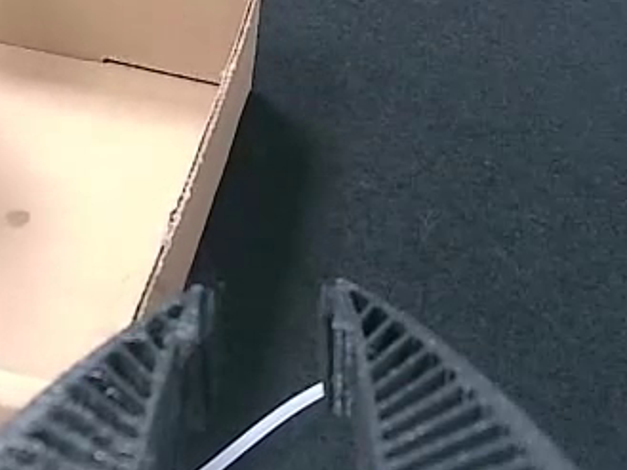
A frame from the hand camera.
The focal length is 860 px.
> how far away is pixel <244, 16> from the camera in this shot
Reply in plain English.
The camera is 31 centimeters from pixel <244, 16>.
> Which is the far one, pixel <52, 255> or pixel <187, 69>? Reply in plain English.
Pixel <187, 69> sits farther back.
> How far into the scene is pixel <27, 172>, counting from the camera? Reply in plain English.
Estimated at 30 centimeters.
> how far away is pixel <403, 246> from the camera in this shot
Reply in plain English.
That's 31 centimeters.
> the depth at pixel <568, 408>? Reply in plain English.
28 centimeters.
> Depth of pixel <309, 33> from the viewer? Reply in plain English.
Somewhere near 37 centimeters.
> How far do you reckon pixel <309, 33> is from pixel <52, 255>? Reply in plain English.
15 centimeters
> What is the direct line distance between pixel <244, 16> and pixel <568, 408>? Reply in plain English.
roughly 17 centimeters
